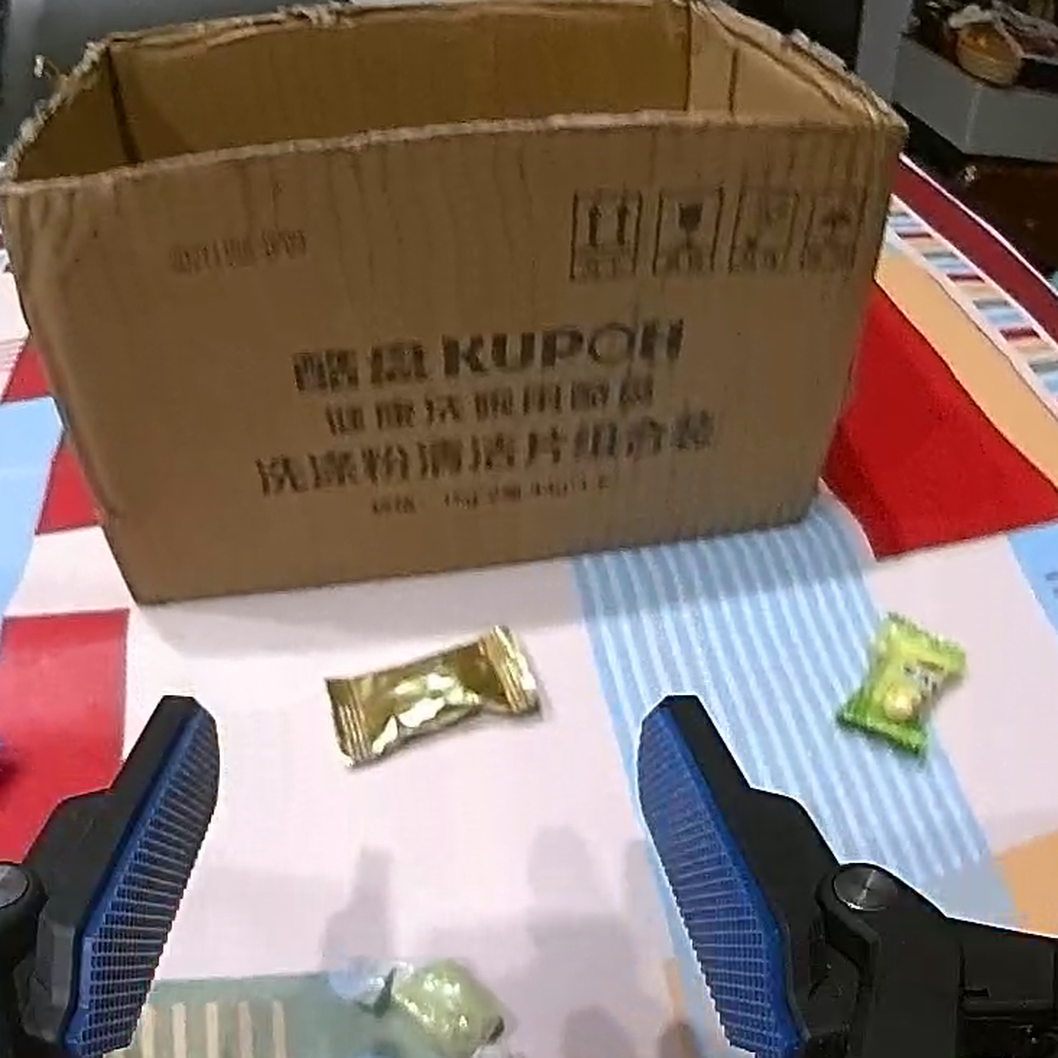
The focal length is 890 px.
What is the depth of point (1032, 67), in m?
1.739
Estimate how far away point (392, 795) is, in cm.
23.8
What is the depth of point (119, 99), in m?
0.303
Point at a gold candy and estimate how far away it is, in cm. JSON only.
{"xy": [434, 691], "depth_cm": 25.2}
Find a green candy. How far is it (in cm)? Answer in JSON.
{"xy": [901, 684], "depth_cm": 23.4}
